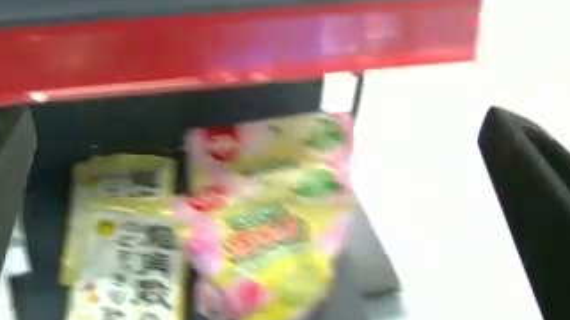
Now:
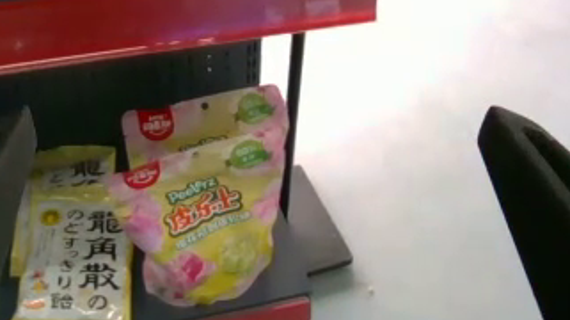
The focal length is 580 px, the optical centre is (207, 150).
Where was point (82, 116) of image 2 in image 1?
[143, 126]
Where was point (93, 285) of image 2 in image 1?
[145, 302]
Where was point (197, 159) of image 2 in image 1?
[264, 184]
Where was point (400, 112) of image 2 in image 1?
[463, 137]
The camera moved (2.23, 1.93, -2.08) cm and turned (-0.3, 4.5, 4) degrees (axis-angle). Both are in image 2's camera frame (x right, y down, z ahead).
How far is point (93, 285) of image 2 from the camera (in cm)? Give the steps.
In image 1: (145, 302)
Lens distortion: small
Without the rotation = (145, 302) rotated by (0.3, -4.5, -4) degrees = (109, 306)
Parallax in y = 306 - 285 = 21 px
Pixels from centre = 306 - 150 = 156 px
Depth = (focal length · move down - pixels from centre · move ahead) / parallax = (580 · 1.93 - 156 · (-2.08)) / 21 = (1119.4 - (-324.48)) / 21 = 1443.88 / 21 = 68.8 cm
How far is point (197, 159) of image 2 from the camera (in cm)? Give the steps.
In image 1: (264, 184)
Lens distortion: small
Without the rotation = (264, 184) rotated by (0.3, -4.5, -4) degrees = (220, 178)
Parallax in x = 220 - 197 = 23 px
Pixels from centre = 220 - 207 = 13 px
Depth = (focal length · move right - pixels from centre · move ahead) / parallax = (580 · 2.23 - 13 · (-2.08)) / 23 = (1293.4 - (-27.04)) / 23 = 1320.44 / 23 = 57.4 cm
